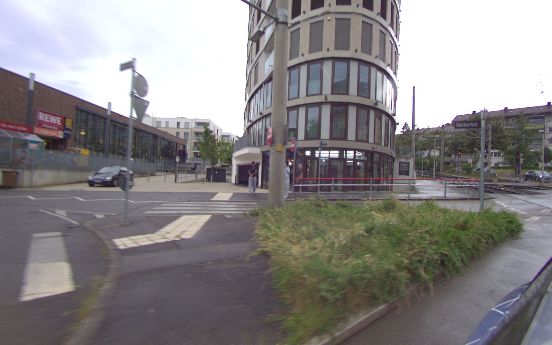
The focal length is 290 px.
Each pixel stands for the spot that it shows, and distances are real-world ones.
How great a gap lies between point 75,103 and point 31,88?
9.60m

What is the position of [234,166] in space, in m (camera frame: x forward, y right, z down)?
(30.65, -4.05, -0.26)

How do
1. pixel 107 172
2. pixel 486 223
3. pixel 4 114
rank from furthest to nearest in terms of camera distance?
pixel 4 114
pixel 107 172
pixel 486 223

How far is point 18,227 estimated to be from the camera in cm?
698

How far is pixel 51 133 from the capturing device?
92.9 ft

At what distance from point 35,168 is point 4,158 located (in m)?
1.58

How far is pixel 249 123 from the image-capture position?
28.0 meters

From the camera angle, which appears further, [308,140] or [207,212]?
[308,140]

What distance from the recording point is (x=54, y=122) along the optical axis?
2865 centimetres

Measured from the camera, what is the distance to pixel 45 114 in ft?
90.6

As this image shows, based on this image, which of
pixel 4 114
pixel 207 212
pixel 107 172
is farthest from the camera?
pixel 4 114

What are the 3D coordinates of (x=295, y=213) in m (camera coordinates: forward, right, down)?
(7.61, 0.63, 1.14)

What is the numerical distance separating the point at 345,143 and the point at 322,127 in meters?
1.78

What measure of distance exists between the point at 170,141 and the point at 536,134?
74.6 m

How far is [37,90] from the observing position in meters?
26.8

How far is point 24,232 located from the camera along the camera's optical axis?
6.50 meters

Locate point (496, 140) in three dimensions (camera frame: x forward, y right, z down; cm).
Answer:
(4610, 3628, -444)

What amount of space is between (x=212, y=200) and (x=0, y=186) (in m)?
14.0

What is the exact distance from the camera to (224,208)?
440 inches

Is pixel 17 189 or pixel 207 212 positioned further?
pixel 17 189

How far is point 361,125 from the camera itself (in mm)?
23011

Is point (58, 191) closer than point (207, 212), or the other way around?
point (207, 212)

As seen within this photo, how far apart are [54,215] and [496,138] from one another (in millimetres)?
52411
